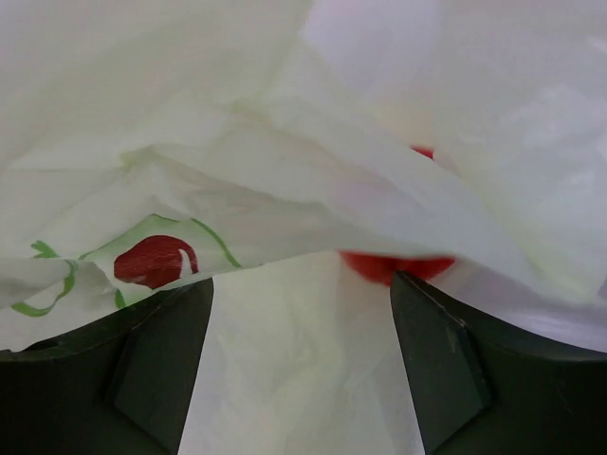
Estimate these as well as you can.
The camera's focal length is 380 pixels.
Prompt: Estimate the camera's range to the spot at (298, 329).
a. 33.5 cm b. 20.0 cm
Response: b. 20.0 cm

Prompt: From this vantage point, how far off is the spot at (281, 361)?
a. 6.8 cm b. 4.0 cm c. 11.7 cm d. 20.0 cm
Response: d. 20.0 cm

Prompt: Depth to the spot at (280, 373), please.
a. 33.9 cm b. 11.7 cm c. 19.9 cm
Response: c. 19.9 cm

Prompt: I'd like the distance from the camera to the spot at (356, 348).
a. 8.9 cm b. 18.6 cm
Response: b. 18.6 cm

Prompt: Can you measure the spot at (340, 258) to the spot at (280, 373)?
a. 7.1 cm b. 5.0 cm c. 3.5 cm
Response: a. 7.1 cm

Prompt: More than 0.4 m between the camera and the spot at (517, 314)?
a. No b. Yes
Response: a. No

